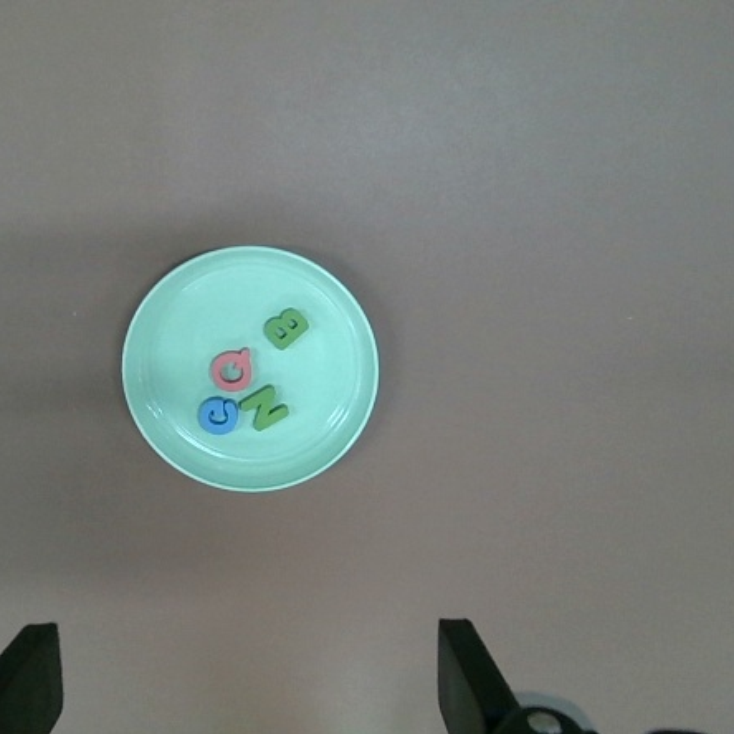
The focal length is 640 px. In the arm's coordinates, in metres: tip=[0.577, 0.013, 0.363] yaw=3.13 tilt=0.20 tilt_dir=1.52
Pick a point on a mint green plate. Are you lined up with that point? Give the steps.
Mint green plate: at (266, 301)
Spot straight below the gripper: (276, 336)
Error right in the image ≈ -0.007 m
Error up in the image ≈ 0.027 m
Image right, in the arm's axes = (cos(yaw), sin(yaw)) = (cos(3.13), sin(3.13)) = (-1.000, 0.012)
Image up, in the arm's axes = (-sin(yaw), cos(yaw)) = (-0.012, -1.000)
Move = error right × image right + error up × image up = -0.007 × (-1.000, 0.012) + 0.027 × (-0.012, -1.000) = (0.007, -0.027) m
Target = tip + move = (0.577, 0.013) + (0.007, -0.027) = (0.584, -0.014) m
Distance to move = √(0.007² + (-0.027)²) = 0.028 m
Lined up (within 0.02 m)? 0.028 ≥ 0.02, so no
